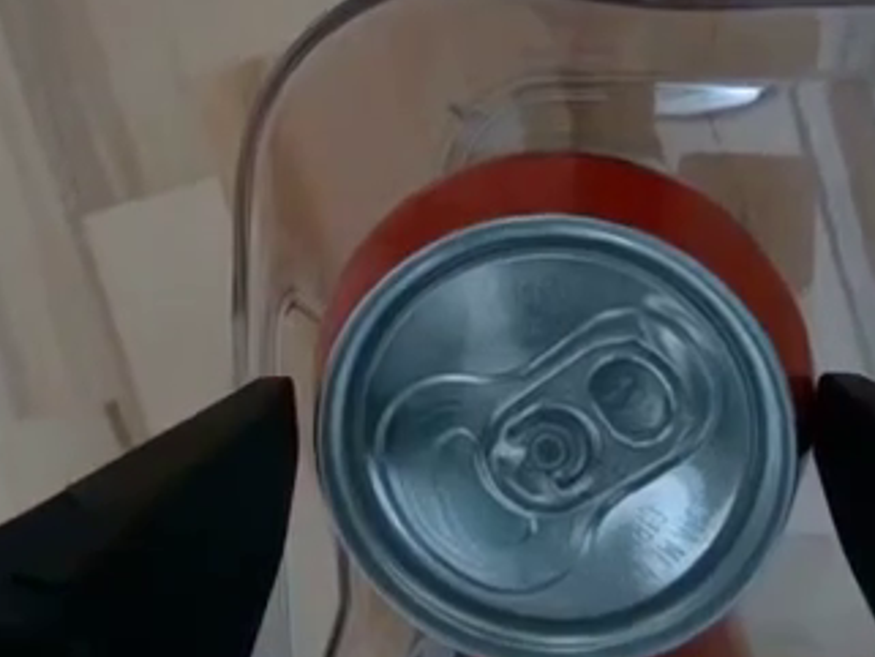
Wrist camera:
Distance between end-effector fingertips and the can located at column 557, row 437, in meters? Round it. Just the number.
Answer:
0.01
